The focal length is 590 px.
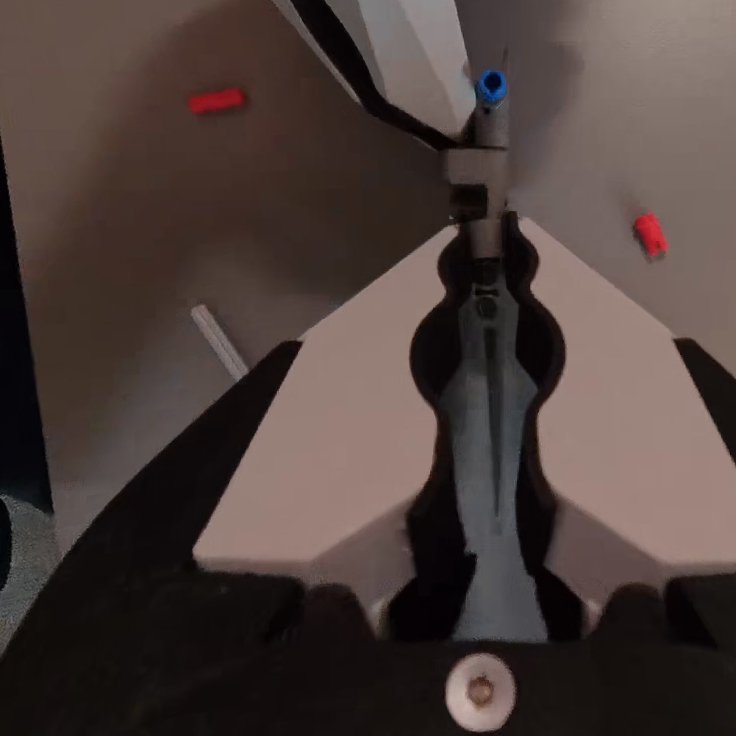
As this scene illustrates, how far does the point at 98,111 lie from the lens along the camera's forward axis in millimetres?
188

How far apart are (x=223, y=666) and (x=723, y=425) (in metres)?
0.063

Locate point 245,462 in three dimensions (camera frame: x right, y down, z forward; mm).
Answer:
(-14, 11, 81)

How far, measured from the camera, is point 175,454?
0.084m

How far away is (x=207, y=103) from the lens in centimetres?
16.9

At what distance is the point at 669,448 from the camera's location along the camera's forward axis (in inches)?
2.85

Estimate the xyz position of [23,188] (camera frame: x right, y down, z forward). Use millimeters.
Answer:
(-102, -58, 200)

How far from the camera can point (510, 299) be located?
0.147 meters

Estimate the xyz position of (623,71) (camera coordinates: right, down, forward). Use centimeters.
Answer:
(6.4, -7.5, 13.1)

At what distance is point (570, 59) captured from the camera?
136 mm

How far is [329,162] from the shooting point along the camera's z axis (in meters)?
0.163

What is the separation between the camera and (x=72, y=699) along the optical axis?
0.063m

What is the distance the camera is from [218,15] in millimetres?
171
